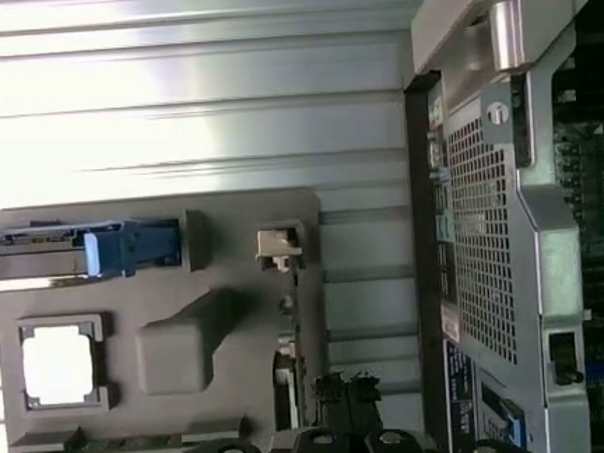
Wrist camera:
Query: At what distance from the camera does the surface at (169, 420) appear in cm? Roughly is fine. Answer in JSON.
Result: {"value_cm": 37}
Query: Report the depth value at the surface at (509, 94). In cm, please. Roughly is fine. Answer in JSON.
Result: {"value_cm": 22}
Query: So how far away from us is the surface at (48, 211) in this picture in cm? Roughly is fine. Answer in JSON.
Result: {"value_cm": 37}
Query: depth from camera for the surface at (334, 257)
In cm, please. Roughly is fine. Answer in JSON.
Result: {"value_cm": 37}
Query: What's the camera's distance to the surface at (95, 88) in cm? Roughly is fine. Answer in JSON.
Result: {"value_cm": 37}
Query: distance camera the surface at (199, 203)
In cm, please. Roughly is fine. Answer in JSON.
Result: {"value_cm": 37}
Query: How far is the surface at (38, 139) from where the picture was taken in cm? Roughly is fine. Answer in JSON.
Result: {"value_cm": 38}
